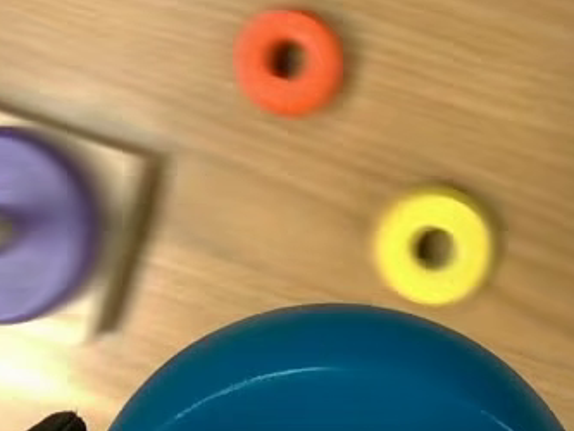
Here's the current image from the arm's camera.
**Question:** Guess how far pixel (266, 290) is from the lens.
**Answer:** Pixel (266, 290) is at a depth of 0.295m.

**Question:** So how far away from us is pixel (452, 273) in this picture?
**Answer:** Pixel (452, 273) sits 0.266m from the camera.

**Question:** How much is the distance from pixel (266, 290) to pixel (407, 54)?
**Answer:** As the crow flies, pixel (266, 290) to pixel (407, 54) is 0.118m.

